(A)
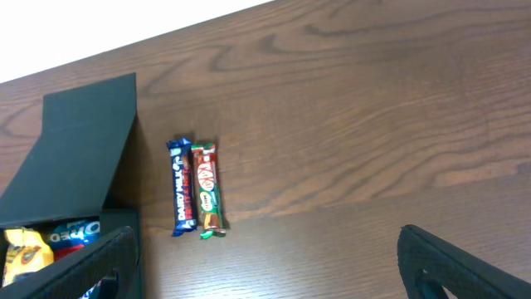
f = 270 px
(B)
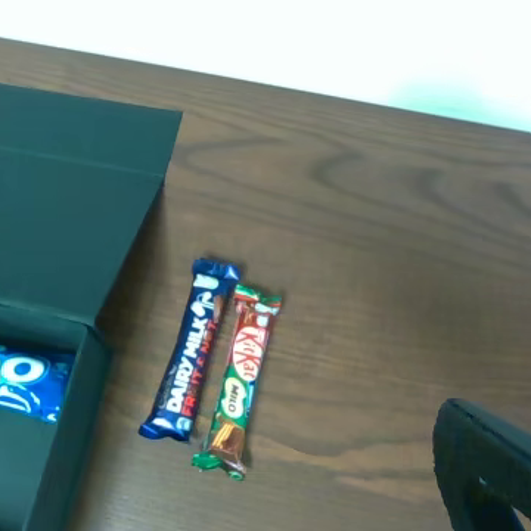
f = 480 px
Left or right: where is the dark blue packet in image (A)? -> Left
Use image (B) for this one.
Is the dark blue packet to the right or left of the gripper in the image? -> Left
